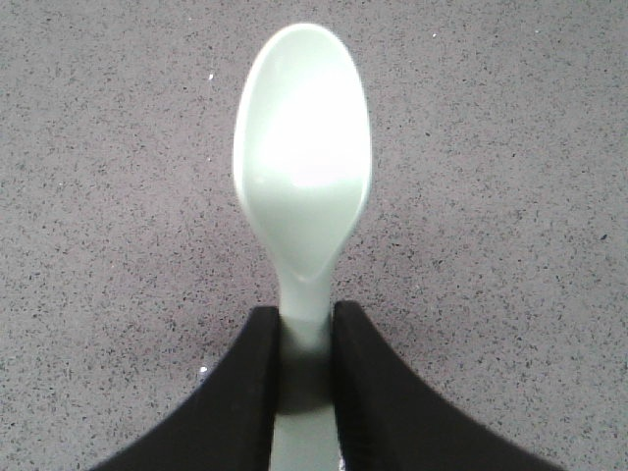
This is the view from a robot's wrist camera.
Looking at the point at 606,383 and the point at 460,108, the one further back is the point at 460,108.
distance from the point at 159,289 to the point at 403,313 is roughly 6.9 in
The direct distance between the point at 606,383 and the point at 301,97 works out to 13.3 in.
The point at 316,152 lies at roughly 4.4 in from the camera.
